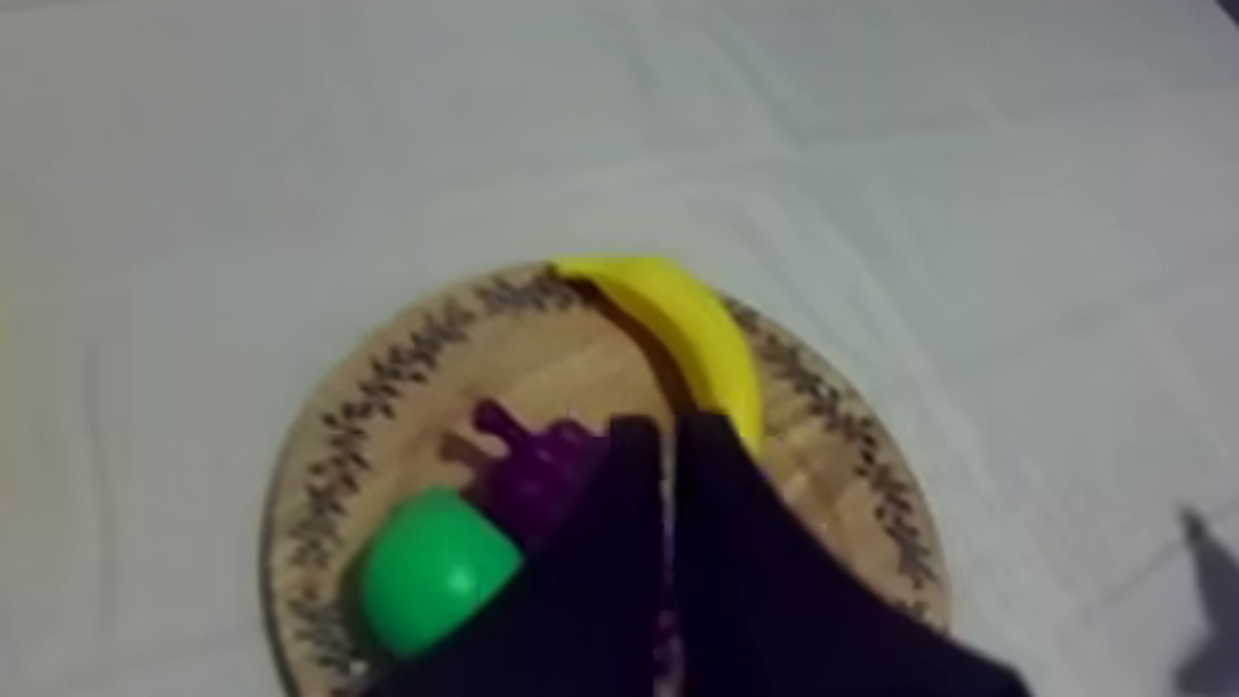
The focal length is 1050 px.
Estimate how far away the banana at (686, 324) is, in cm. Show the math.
Physical span ≈ 3.7 cm
Endpoints: (665, 348), (715, 295)
Span in pixels = √((715 - 665)² + (348 - 295)²) = 73 px
Depth = focal length × physical span / span in pixels = 1050 × 3.7 / 73 = 53.2 cm
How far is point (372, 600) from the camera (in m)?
0.39
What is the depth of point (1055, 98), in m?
0.88
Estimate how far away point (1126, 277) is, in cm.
73.6
